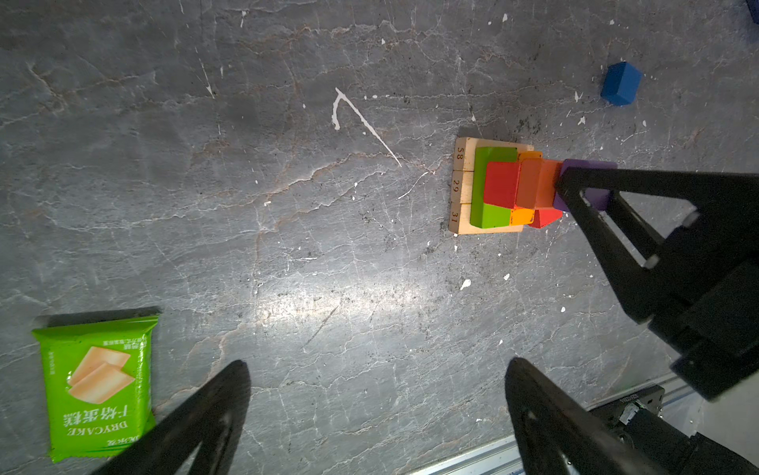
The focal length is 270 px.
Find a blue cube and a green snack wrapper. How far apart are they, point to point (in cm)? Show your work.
Blue cube: at (621, 83), depth ~ 26.3 cm
Green snack wrapper: at (96, 386), depth ~ 15.2 cm
Offset across the image ~ 45.6 cm
Depth offset = 26.3 - 15.2 = 11.1 cm
Straight-line distance = sqrt(offset across the image**2 + depth offset**2) = sqrt(45.6**2 + 11.1**2) = 46.9 cm
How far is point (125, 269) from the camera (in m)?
0.158
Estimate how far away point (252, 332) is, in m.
0.192
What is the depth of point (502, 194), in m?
0.190
